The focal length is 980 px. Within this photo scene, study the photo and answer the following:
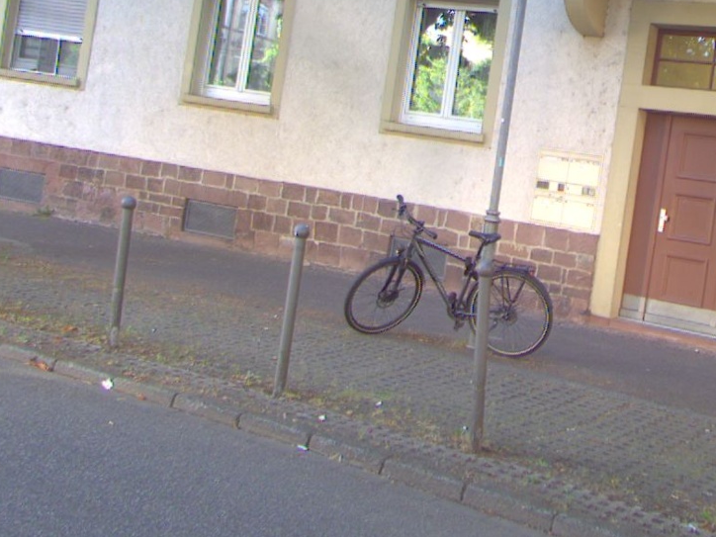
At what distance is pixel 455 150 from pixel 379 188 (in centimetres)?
111

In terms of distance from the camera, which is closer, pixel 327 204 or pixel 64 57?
pixel 327 204

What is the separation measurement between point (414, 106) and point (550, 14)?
226 cm

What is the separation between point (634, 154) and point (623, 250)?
3.29ft

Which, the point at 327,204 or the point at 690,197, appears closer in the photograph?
the point at 690,197

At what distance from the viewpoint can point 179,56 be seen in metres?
13.3

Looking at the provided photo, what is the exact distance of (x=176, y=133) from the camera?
13361 millimetres

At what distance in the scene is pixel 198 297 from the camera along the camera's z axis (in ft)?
31.5

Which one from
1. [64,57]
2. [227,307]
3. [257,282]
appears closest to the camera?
[227,307]

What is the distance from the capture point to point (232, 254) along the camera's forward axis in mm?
12602

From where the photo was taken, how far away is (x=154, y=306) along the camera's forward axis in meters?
8.87

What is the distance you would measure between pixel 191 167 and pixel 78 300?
15.5 ft

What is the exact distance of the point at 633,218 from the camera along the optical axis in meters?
10.3

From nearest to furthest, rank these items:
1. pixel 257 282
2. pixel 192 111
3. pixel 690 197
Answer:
pixel 690 197 < pixel 257 282 < pixel 192 111

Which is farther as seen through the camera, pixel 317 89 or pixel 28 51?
pixel 28 51

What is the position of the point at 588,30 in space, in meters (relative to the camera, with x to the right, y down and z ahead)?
(2.44, -2.44, 10.06)

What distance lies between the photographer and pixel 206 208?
1317 cm

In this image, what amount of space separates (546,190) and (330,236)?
2880 millimetres

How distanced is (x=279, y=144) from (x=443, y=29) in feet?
8.18

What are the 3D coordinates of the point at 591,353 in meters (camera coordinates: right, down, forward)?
(2.10, 0.75, 8.68)

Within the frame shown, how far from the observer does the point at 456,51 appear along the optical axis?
11.5m

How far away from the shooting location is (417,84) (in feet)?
40.2

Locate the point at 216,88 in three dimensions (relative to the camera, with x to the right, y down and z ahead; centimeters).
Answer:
(-182, -228, 1327)
